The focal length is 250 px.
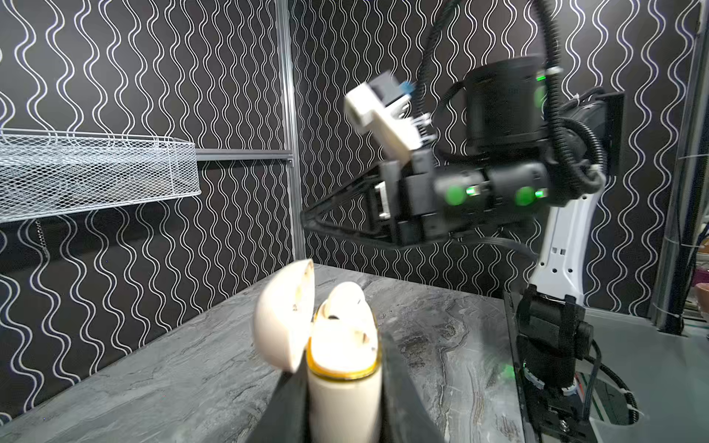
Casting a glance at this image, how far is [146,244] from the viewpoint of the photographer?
1.917ft

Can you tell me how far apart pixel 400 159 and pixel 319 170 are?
760 mm

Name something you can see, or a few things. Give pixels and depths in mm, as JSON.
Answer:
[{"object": "lid", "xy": [283, 318], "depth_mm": 68}, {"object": "charging case", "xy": [345, 387], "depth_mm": 63}]

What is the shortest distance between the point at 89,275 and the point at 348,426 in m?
0.684

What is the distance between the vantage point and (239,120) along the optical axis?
79.3cm

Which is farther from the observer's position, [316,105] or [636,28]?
[316,105]

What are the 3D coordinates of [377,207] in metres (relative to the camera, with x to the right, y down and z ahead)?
(0.023, 0.000, 0.199)

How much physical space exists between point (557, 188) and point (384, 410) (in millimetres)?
230

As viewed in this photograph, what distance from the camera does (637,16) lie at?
49.0 cm

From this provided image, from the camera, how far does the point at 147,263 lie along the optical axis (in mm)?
586

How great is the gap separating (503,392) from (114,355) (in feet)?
2.518

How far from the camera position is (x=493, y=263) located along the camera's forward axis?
0.702m

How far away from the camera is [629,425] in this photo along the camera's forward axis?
35.0cm

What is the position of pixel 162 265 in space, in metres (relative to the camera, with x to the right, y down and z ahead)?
(-0.460, 0.134, 0.613)

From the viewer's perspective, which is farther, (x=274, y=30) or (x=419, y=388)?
(x=274, y=30)

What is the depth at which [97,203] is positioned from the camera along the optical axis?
1.320 ft

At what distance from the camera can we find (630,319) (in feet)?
1.851

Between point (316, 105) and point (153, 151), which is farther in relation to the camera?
point (316, 105)
